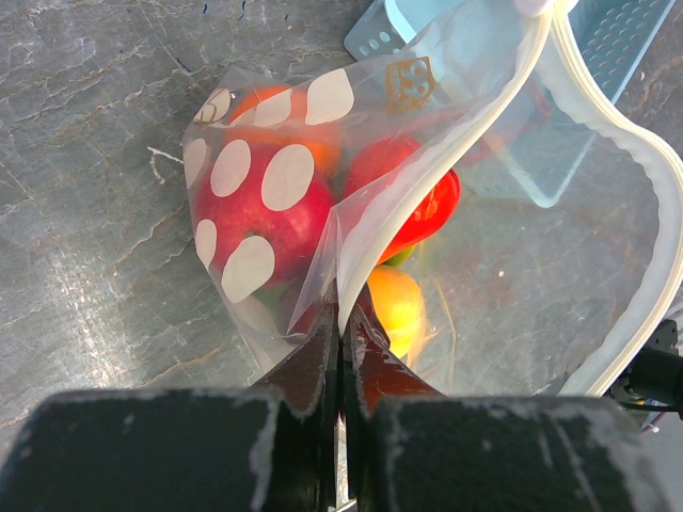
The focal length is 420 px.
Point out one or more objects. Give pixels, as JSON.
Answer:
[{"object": "whitish zipper", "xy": [602, 123]}]

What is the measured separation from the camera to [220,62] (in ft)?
0.955

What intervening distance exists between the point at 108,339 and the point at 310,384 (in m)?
0.250

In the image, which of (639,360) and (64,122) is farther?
(639,360)

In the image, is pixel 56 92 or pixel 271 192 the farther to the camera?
pixel 56 92

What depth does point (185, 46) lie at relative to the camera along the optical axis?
0.280 meters

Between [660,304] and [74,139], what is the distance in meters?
0.328

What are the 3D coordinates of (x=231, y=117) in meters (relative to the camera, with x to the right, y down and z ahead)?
(-0.068, -0.080, 0.240)

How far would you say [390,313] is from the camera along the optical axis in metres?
0.236

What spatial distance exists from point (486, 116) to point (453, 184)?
0.116 metres

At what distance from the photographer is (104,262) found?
271 mm

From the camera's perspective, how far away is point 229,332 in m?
0.311

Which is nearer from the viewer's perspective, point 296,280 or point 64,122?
point 296,280

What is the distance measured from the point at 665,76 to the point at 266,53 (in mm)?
526

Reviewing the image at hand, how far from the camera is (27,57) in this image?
24.4 centimetres

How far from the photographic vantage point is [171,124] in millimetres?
281

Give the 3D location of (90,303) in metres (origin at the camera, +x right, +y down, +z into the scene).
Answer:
(-0.168, 0.031, 0.269)

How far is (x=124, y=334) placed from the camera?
0.280 metres
